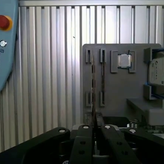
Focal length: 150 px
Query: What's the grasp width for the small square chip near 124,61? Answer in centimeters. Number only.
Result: 3.2
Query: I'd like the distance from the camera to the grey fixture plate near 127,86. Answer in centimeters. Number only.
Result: 38.6
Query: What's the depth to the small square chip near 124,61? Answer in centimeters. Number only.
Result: 37.4
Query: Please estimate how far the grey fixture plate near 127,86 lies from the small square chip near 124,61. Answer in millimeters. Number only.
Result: 67
